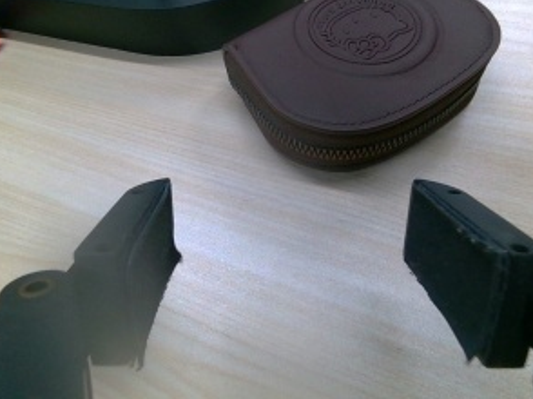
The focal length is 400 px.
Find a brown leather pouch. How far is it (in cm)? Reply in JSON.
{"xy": [356, 73], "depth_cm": 15.4}
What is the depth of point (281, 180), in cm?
16.5
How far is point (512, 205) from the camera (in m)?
0.146
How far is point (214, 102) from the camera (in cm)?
19.3
